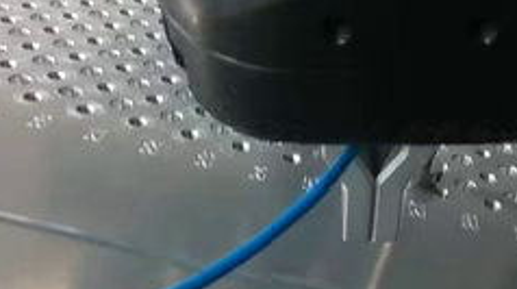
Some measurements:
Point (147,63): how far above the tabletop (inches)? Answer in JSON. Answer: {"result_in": 0.0}
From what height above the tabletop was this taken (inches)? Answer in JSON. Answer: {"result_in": 5.2}
